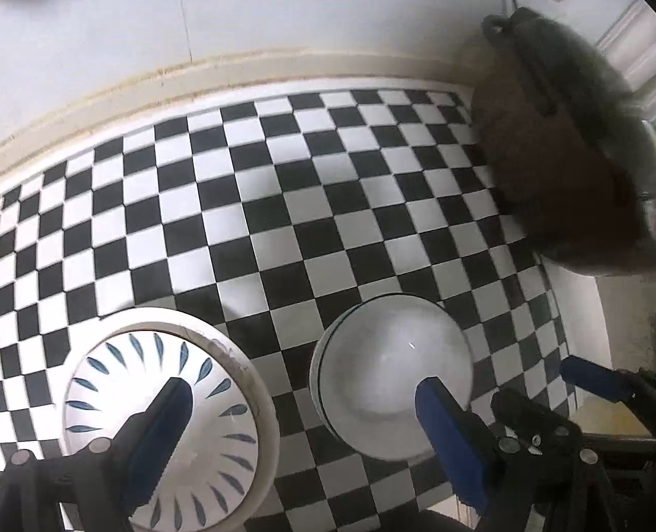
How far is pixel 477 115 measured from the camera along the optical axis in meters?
0.362

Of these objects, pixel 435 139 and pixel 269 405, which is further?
pixel 435 139

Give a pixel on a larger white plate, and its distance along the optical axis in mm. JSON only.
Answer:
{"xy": [262, 406], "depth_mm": 215}

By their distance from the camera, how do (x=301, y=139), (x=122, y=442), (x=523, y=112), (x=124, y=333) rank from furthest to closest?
(x=301, y=139) → (x=523, y=112) → (x=124, y=333) → (x=122, y=442)

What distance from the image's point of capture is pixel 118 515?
0.039m

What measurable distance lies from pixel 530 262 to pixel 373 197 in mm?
237

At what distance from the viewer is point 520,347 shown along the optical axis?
1.048ft

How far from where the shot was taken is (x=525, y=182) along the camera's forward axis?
313mm

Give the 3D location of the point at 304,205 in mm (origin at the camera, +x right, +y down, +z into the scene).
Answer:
(-24, -66, 334)

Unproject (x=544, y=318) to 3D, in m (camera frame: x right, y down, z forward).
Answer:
(0.291, 0.063, 0.341)

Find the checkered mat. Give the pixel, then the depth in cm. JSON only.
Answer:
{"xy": [300, 201], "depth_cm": 33.5}

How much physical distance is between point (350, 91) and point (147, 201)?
32.7 cm

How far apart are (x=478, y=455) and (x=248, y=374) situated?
0.188 metres

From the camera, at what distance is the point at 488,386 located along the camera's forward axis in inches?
11.63

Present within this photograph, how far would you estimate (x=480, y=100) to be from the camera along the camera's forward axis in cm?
34.6

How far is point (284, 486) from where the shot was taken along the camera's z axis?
0.746 ft

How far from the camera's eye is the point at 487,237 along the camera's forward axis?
366 millimetres

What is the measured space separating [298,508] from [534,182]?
1.378ft

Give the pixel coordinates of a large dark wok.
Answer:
(572, 150)

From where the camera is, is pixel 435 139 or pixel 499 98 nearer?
pixel 499 98
